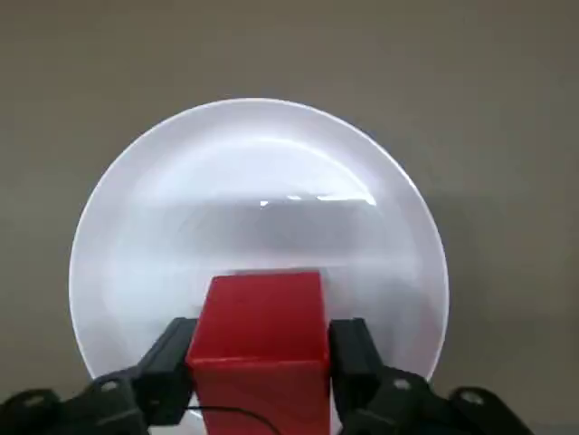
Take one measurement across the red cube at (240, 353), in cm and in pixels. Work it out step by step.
Real span: about 4.6 cm
Edge pixels: (187, 353), (328, 353)
Apparent span = 328 - 187 = 141 px
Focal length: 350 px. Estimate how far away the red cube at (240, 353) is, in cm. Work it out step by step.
Distance = focal length * real span / apparent span = 350 * 4.6 / 141 = 11.4 cm
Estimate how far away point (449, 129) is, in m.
0.174
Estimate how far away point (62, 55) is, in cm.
19.1
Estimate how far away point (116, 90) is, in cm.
18.9
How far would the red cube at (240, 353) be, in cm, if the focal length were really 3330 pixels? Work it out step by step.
Distance = focal length * real span / apparent span = 3330 * 4.6 / 141 = 108.6 cm
